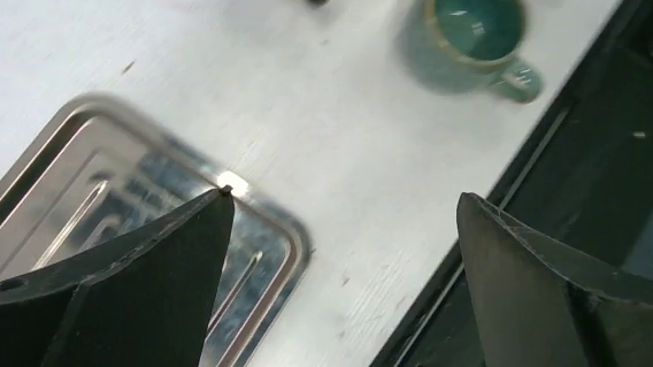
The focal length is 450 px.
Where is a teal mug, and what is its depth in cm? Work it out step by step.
Pixel: (466, 23)
Opposite edges: (403, 55), (524, 27)
Size in the image = sqrt((524 - 403)^2 + (55 - 27)^2) = 124 px
Actual size ≈ 11.8 cm
Distance from the camera = focal length * actual size / size in the image = 450 * 11.8 / 124 = 42.8 cm
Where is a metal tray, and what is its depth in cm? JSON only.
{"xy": [102, 171], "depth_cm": 39.6}
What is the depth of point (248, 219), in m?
0.410
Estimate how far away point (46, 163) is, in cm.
38.7
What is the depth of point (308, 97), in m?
0.437
